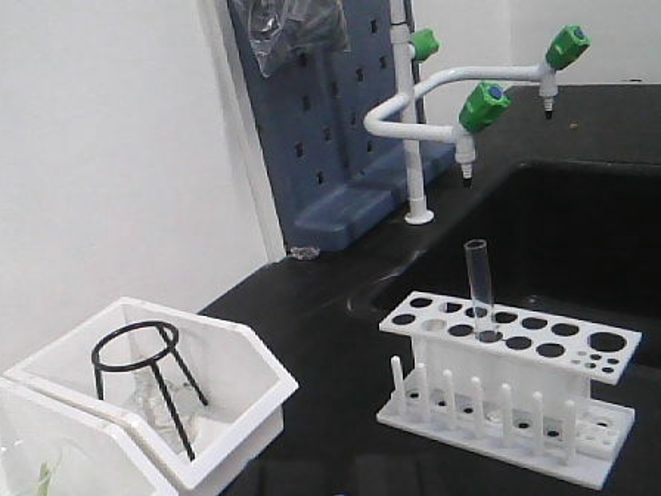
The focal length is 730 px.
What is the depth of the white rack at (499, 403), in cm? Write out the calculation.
Physical span ≈ 13.8 cm
Opposite edges: (488, 456), (520, 309)
Span in pixels = √((520 - 488)² + (456 - 309)²) = 150 px
Distance = focal length × physical span / span in pixels = 730 × 13.8 / 150 = 67.2 cm
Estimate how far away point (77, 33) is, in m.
0.777
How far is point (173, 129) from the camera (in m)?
0.904
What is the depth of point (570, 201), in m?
1.153
